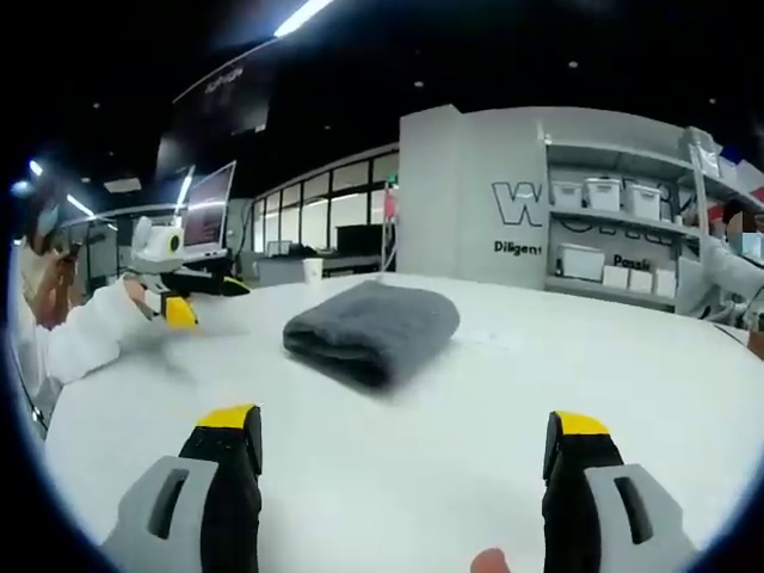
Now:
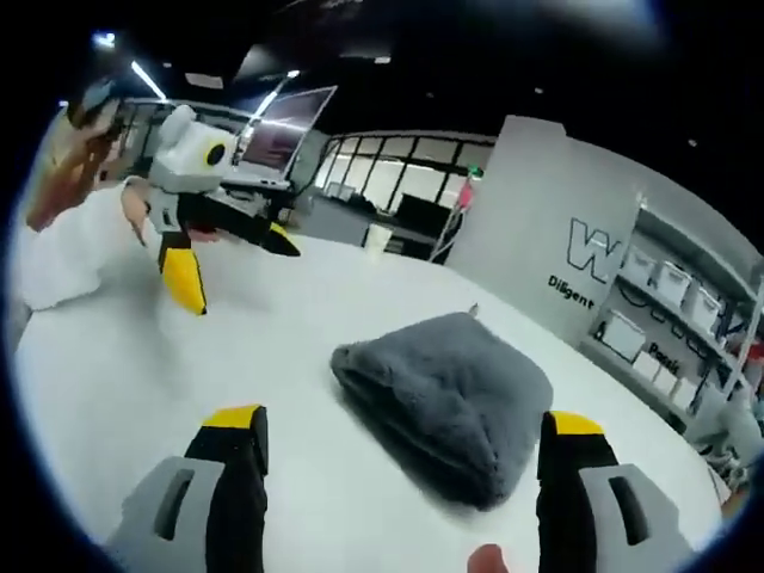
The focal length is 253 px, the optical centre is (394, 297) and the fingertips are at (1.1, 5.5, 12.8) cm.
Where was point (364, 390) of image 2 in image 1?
[299, 341]
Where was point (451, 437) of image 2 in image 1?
[350, 340]
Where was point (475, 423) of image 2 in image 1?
[362, 326]
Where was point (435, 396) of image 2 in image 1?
[338, 324]
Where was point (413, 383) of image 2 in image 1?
[325, 323]
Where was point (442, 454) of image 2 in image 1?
[351, 353]
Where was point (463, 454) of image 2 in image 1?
[360, 345]
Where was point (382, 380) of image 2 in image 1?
[307, 329]
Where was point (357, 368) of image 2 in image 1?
[292, 329]
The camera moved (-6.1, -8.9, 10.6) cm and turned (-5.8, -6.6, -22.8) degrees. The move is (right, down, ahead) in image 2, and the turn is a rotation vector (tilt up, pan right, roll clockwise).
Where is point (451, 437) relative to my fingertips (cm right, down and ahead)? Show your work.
In image 1: (350, 340)
Lens distortion: too large to triangulate
Depth by eye ≈ 14.1 cm
Right of the camera ≈ 3.7 cm
Down from the camera ≈ 9.0 cm
Offset = (right, down, depth) - fingertips = (3.7, 9.0, 14.1) - (1.1, 5.5, 12.8) = (2.6, 3.5, 1.3) cm
Would the fingertips close on that exact spot? no
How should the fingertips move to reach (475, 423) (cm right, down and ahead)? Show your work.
In image 1: (362, 326)
Lens distortion: too large to triangulate
Depth by eye ≈ 14.5 cm
Right of the camera ≈ 5.3 cm
Down from the camera ≈ 8.3 cm
Offset = (right, down, depth) - fingertips = (5.3, 8.3, 14.5) - (1.1, 5.5, 12.8) = (4.2, 2.8, 1.7) cm
Would the fingertips close on that exact spot? no
